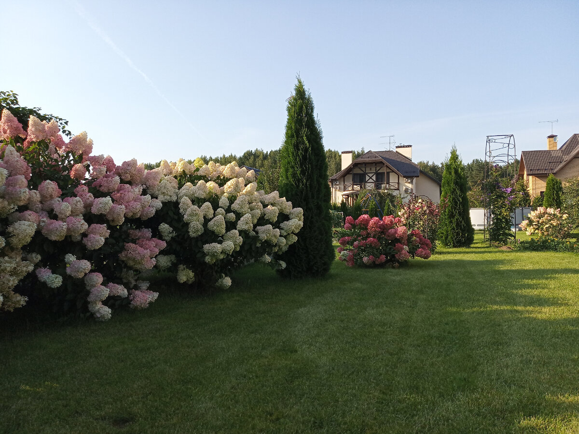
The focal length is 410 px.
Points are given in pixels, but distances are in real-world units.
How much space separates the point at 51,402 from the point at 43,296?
2171mm

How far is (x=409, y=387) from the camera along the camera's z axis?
3.04 m

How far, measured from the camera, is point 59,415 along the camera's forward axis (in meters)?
2.69

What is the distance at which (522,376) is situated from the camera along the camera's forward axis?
3188mm

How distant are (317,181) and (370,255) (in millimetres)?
2348

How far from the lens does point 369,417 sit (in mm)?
2621

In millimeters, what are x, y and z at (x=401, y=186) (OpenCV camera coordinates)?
(9171, -2524, 33219)

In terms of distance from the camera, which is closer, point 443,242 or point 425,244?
point 425,244

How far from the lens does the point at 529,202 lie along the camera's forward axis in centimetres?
2466

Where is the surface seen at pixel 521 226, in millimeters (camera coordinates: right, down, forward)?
(7885, 312, 13820)

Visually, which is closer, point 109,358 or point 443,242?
point 109,358

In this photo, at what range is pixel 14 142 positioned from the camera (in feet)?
15.7

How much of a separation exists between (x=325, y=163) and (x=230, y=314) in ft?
12.6

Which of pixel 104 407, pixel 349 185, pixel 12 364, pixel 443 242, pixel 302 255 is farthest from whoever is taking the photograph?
pixel 349 185

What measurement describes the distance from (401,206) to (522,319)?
9.57 metres

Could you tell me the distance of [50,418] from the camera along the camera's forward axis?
2.66 m

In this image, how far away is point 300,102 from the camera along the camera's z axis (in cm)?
777

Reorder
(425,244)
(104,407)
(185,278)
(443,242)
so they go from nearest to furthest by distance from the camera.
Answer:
(104,407)
(185,278)
(425,244)
(443,242)

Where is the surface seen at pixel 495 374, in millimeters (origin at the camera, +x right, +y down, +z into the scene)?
(1635, 1254, 3229)

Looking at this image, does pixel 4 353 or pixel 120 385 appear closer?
pixel 120 385

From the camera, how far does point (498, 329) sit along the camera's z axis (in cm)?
438

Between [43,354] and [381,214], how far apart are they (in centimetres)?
1659

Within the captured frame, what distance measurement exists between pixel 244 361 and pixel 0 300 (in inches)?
85.1
